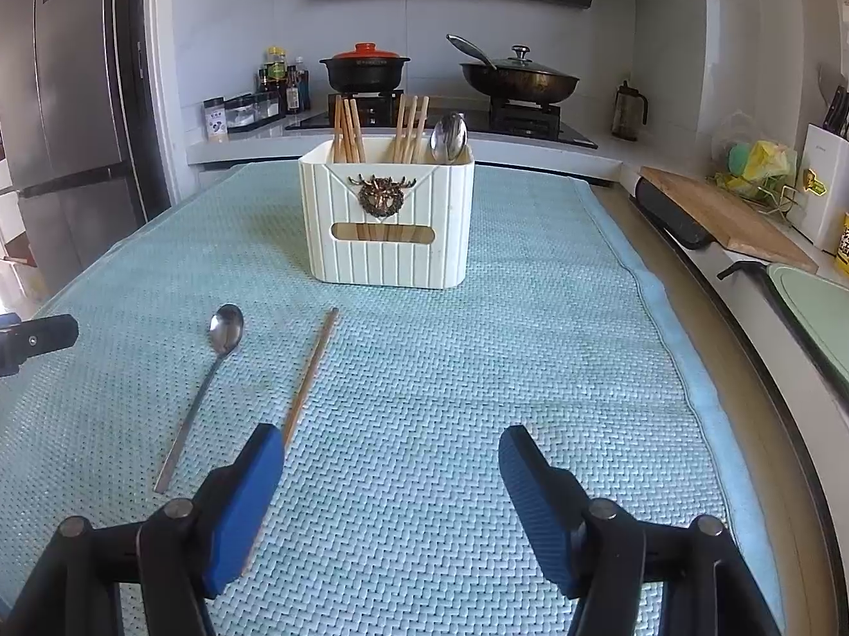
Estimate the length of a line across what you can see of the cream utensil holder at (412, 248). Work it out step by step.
Real size ~ 15.3 cm
Opposite edges: (303, 206), (470, 216)
Apparent size = sqrt((470 - 303)**2 + (216 - 206)**2) = 167 px
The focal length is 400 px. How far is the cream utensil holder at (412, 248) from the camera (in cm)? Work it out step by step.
Depth = focal length * real size / apparent size = 400 * 15.3 / 167 = 36.6 cm
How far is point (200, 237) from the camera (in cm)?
51.0
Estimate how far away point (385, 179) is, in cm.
32.0
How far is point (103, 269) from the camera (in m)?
0.450
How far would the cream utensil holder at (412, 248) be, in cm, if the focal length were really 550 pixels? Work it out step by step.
Depth = focal length * real size / apparent size = 550 * 15.3 / 167 = 50.4 cm
